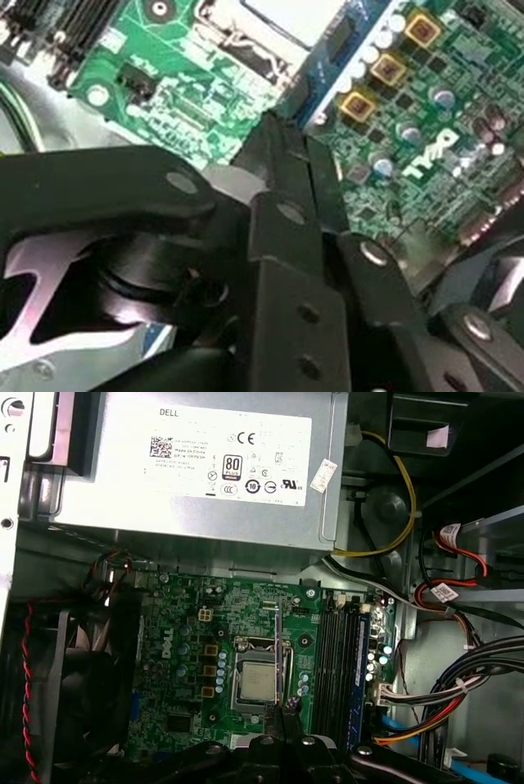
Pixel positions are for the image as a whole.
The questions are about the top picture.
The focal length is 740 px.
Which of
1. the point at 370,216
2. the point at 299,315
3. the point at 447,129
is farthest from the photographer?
the point at 370,216

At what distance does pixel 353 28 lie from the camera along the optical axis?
0.877 ft

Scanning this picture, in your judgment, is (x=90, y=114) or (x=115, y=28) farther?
(x=90, y=114)

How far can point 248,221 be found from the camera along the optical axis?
0.379 ft

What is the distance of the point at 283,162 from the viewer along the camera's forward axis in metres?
0.15

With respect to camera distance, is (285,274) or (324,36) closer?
(285,274)

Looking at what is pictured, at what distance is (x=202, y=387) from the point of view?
8.3 centimetres

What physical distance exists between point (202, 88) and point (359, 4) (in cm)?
6.8

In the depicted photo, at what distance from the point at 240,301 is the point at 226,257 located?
0.02 metres

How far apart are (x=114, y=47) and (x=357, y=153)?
105mm

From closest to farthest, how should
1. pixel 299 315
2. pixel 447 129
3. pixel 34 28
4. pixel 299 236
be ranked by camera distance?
1. pixel 299 315
2. pixel 299 236
3. pixel 34 28
4. pixel 447 129

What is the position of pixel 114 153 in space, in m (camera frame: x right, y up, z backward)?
(-0.022, 0.006, -0.111)

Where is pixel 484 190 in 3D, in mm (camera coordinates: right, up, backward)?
(92, 2, -311)

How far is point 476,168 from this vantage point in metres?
0.30

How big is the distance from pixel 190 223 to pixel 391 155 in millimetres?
204

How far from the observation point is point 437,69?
28.4cm

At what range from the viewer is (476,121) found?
0.29 m

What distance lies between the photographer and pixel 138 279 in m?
0.11

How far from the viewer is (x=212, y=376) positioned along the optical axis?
85 mm

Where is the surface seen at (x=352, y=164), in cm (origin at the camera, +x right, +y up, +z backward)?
(3.7, 1.3, -30.4)

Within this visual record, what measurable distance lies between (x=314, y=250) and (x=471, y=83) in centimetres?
19.3

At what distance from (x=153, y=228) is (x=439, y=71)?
204 millimetres

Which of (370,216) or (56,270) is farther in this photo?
(370,216)
